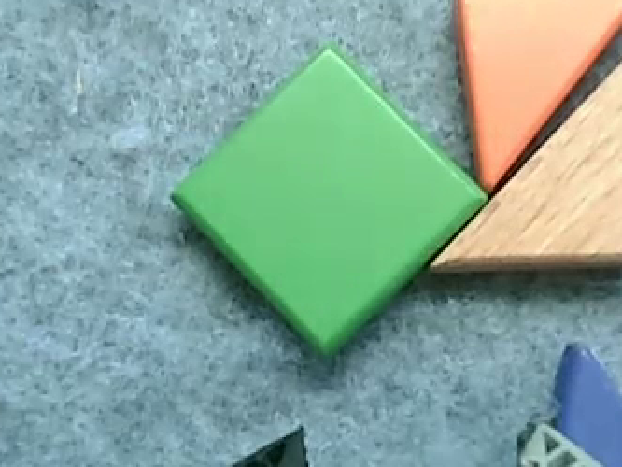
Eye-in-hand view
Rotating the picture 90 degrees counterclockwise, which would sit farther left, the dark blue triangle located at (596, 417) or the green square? The green square.
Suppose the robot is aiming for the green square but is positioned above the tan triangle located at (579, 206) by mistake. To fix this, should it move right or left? Left.
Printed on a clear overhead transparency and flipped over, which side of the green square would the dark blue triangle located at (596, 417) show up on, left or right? Left.
